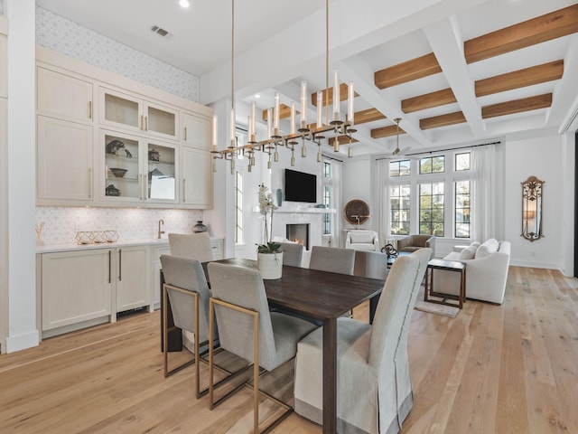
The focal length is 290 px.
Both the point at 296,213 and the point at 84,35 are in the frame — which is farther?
the point at 296,213

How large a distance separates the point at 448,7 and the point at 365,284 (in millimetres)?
2244

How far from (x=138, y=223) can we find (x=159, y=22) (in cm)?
238

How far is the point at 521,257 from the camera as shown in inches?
253

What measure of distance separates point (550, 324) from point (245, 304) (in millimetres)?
3555

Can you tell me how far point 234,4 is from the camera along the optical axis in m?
2.84

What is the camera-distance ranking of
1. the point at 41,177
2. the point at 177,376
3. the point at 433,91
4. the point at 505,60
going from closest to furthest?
the point at 177,376, the point at 41,177, the point at 505,60, the point at 433,91

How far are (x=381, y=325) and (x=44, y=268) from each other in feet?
9.87

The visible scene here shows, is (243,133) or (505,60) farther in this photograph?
(243,133)

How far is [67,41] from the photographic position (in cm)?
317

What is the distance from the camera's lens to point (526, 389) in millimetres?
2018

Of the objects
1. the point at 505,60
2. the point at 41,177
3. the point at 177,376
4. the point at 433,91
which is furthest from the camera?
the point at 433,91

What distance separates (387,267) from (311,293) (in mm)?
3086

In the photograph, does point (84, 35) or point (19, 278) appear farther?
point (84, 35)

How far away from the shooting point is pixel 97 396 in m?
1.94

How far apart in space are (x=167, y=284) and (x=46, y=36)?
3008mm

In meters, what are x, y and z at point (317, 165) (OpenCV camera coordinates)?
(0.74, -1.33, 7.59)

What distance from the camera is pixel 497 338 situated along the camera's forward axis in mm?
2836

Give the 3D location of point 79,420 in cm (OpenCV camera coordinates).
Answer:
(-124, 120, 172)

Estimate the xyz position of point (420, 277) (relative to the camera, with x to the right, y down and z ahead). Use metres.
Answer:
(0.75, 0.34, 1.66)

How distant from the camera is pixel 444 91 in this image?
4.70m

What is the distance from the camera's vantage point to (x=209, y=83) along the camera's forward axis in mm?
4289

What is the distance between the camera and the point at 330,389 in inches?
57.8
